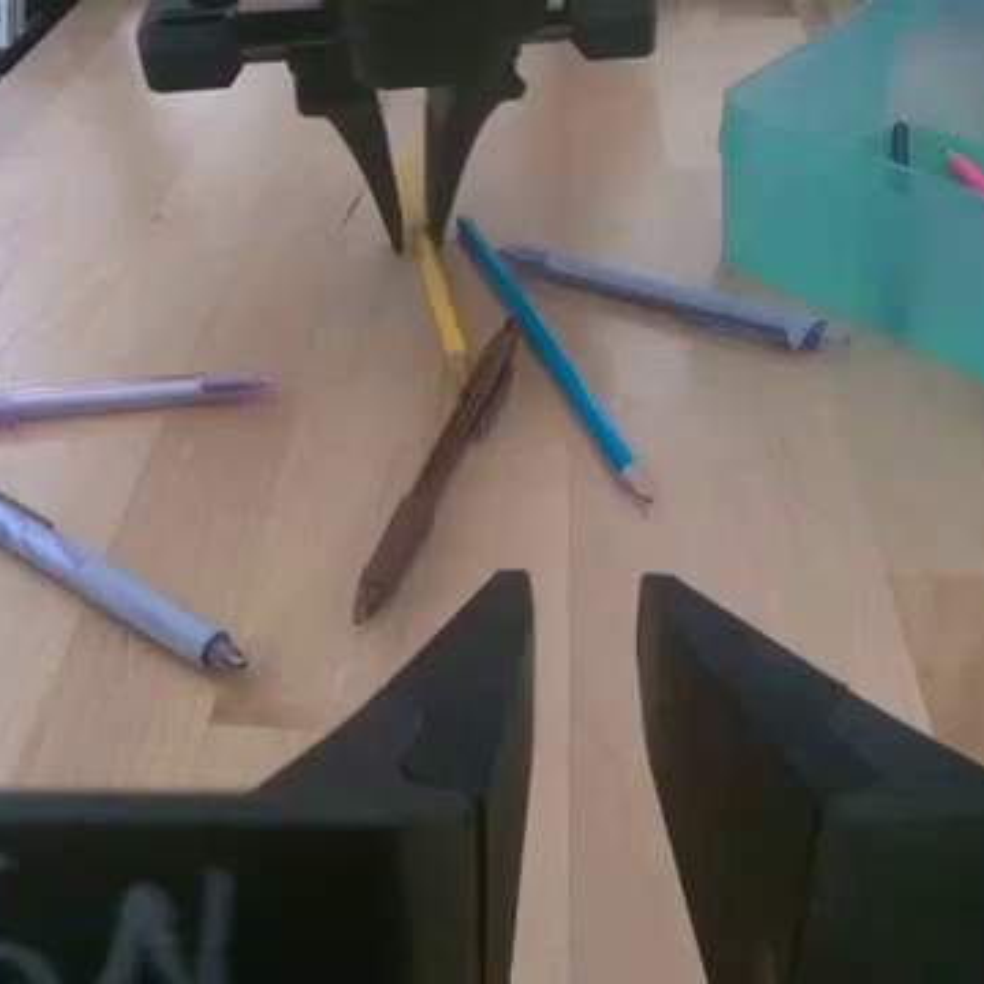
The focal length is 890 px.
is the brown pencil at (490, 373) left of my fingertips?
yes

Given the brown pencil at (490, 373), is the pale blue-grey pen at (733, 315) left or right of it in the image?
right

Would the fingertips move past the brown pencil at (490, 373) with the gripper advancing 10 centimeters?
no

